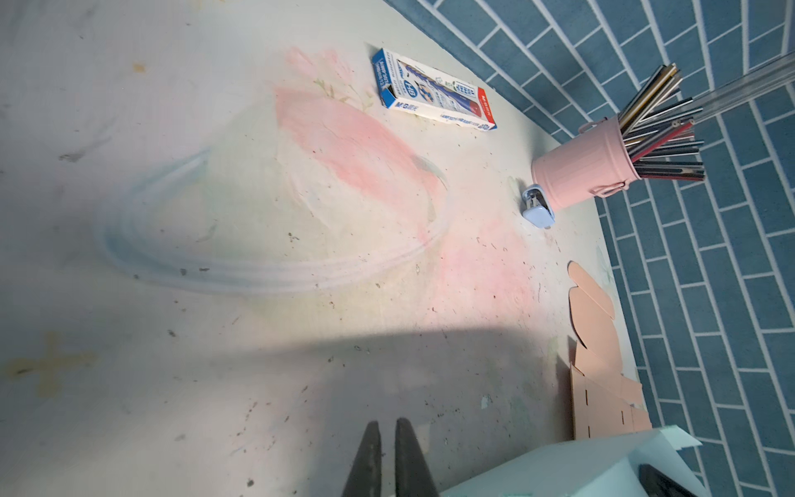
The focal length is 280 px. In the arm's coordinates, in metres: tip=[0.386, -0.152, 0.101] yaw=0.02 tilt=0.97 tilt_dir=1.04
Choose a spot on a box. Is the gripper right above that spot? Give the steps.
Box: pixel (417, 90)
Spot straight below the gripper: (287, 407)
Offset right in the image ≈ 0.096 m
Offset up in the image ≈ 0.272 m
Image right, in the arm's axes = (cos(yaw), sin(yaw)) = (cos(0.02), sin(0.02)) = (1.000, 0.020)
Image up, in the arm's axes = (-sin(yaw), cos(yaw)) = (-0.020, 1.000)
Move = offset right × image right + offset up × image up = 0.096 × (1.000, 0.020) + 0.272 × (-0.020, 1.000) = (0.091, 0.274) m
Goal = tip + move = (0.386, -0.152) + (0.091, 0.274) = (0.477, 0.122) m
Distance to move = √(0.091² + 0.274²) = 0.289 m
Lined up (within 0.02 m)? 0.289 ≥ 0.02, so no
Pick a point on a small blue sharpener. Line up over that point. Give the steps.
Small blue sharpener: pixel (539, 214)
Spot straight below the gripper: (287, 407)
Offset right in the image ≈ 0.326 m
Offset up in the image ≈ 0.213 m
Image right, in the arm's axes = (cos(yaw), sin(yaw)) = (cos(0.02), sin(0.02)) = (1.000, 0.020)
Image up, in the arm's axes = (-sin(yaw), cos(yaw)) = (-0.020, 1.000)
Move = offset right × image right + offset up × image up = 0.326 × (1.000, 0.020) + 0.213 × (-0.020, 1.000) = (0.322, 0.220) m
Goal = tip + move = (0.386, -0.152) + (0.322, 0.220) = (0.708, 0.068) m
Distance to move = √(0.322² + 0.220²) = 0.390 m
Already lined up (within 0.02 m)? 0.390 ≥ 0.02, so no
